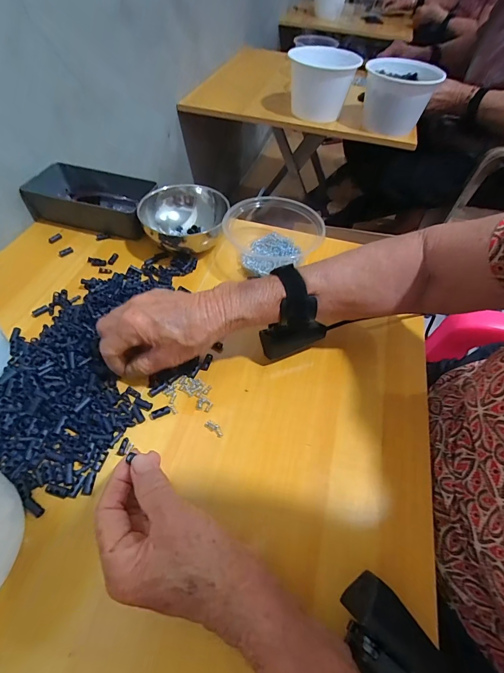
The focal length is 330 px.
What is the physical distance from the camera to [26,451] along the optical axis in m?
0.299

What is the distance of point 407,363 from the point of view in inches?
15.62

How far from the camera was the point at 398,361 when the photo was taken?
395mm

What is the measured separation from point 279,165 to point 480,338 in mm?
1195

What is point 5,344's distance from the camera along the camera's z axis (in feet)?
1.206

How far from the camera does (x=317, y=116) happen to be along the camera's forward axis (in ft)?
2.871

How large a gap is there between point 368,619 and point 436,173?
0.993 m

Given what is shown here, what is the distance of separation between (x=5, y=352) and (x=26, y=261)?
0.536 ft

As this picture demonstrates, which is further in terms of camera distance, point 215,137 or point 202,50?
point 215,137

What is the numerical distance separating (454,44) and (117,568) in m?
1.319

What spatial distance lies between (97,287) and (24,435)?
0.632 ft

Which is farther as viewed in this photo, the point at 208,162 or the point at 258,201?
the point at 208,162

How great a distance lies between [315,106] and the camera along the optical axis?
83.6cm

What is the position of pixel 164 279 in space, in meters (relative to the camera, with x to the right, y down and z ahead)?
(-0.119, -0.078, 0.451)

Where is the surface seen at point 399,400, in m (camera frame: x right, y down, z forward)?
(0.162, 0.070, 0.361)

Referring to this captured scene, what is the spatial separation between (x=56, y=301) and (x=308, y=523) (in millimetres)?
382

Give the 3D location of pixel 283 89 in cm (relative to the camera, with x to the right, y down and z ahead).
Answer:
(8.9, -69.5, 92.9)

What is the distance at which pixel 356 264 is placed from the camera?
320 millimetres

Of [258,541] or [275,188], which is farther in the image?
[275,188]

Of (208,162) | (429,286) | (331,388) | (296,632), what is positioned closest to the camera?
(296,632)

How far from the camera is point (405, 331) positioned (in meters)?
0.419

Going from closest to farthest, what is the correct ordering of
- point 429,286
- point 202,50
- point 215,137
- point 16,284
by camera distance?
point 429,286 < point 16,284 < point 202,50 < point 215,137

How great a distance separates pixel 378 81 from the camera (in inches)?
27.12
